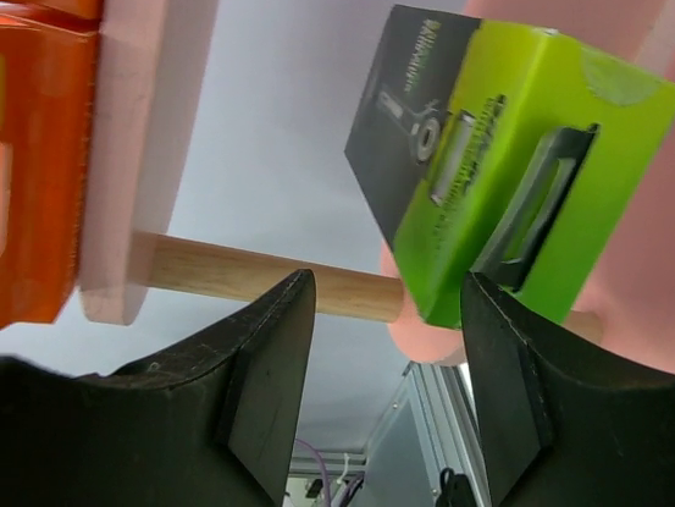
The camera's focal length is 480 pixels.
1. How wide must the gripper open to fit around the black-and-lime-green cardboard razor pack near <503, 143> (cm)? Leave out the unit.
9.7
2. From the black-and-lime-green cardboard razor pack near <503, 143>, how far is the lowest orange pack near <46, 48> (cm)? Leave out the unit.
12.7
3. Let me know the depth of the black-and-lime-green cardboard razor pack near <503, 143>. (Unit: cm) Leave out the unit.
14.1
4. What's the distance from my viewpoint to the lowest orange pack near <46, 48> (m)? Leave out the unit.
0.126
